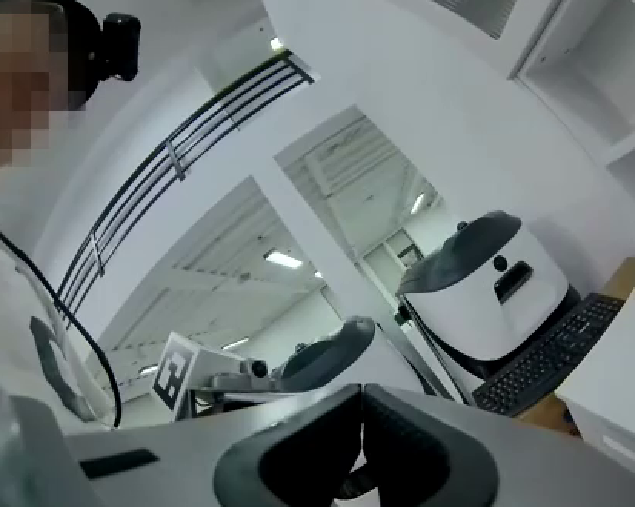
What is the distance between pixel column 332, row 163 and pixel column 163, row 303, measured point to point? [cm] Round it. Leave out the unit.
280
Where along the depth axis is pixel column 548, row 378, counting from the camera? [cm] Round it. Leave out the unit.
30
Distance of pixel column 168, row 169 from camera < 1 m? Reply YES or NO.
NO
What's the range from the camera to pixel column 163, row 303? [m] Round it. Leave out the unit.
2.94
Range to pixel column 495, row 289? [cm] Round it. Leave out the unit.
56
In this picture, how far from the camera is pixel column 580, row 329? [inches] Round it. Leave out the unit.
12
